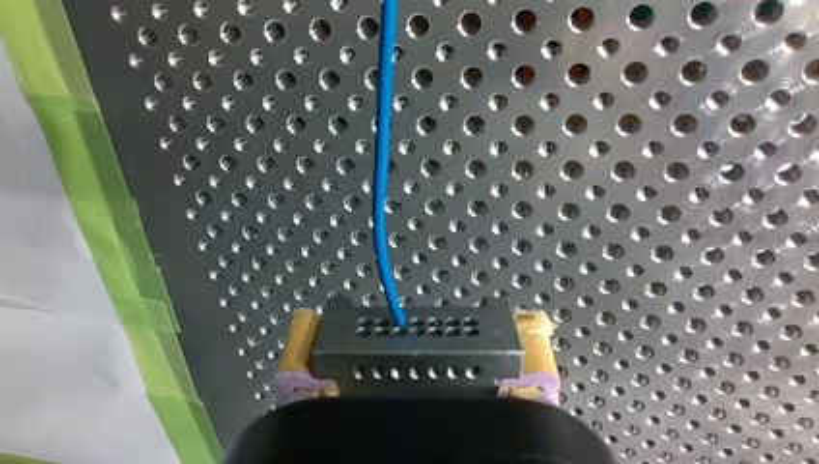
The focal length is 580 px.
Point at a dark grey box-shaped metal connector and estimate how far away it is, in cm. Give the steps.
Pixel: (445, 356)
Opposite edges: (313, 346), (520, 349)
Apparent span = √((520 - 313)² + (349 - 346)²) = 207 px
Physical span ≈ 4.2 cm
Depth = focal length · physical span / apparent span = 580 · 4.2 / 207 = 11.8 cm
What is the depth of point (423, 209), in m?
0.273
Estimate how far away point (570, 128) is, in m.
0.237
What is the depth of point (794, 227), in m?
0.238
